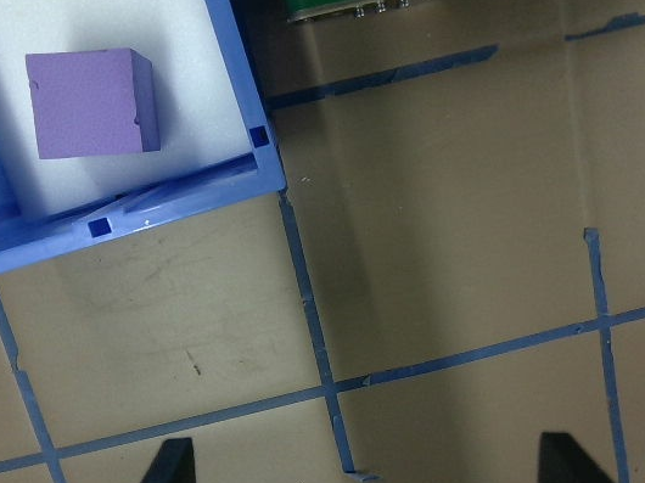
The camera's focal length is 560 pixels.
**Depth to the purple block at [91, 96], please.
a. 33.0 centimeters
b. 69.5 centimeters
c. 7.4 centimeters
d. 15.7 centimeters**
a

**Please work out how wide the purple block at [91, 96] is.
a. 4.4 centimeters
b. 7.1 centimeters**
b

